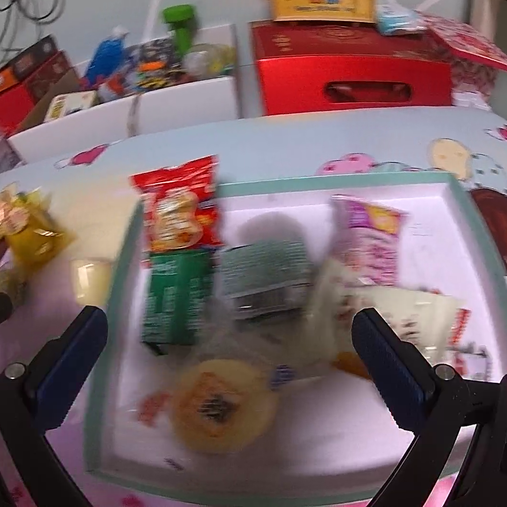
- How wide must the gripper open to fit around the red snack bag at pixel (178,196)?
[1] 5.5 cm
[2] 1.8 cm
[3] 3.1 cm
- 1
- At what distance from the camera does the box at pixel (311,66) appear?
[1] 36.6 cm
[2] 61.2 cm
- 1
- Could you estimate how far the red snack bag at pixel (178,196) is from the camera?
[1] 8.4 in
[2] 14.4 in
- 1
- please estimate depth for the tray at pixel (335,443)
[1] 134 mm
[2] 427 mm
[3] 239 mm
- 1
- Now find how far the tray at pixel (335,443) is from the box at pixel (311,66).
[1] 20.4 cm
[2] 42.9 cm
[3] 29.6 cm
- 2
